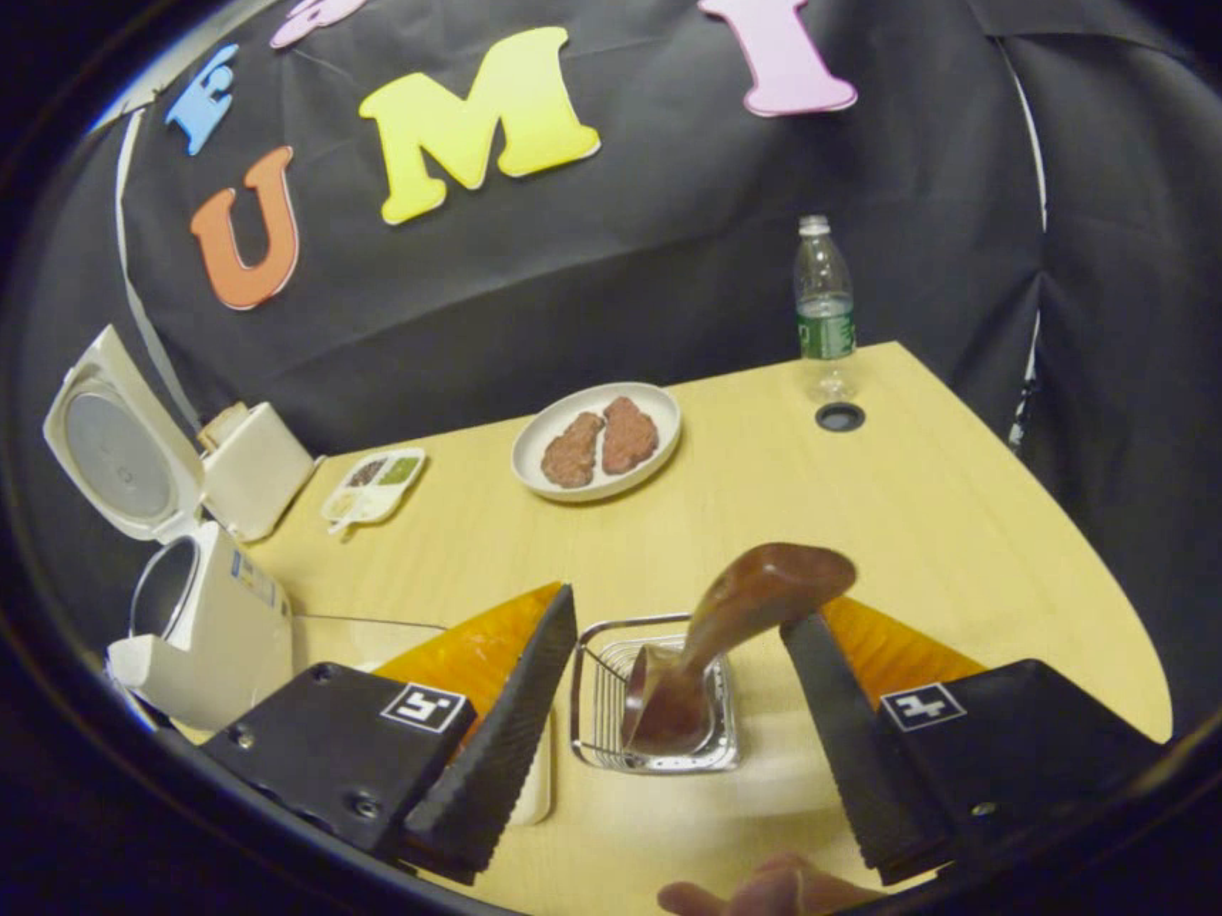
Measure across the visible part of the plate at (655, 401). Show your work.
True span ≈ 19.7 cm
Edges: (513, 471), (680, 415)
Span in pixels = √((680 − 513)² + (471 − 415)²) = 176 px
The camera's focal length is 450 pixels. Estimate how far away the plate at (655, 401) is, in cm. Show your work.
Distance from the camera = focal length × true span / span in pixels = 450 × 19.7 / 176 = 50.4 cm
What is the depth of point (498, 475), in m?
0.50
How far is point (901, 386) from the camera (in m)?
0.47
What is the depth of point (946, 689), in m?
0.06
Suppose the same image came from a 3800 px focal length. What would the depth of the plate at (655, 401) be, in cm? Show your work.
Distance from the camera = focal length × true span / span in pixels = 3800 × 19.7 / 176 = 425.3 cm
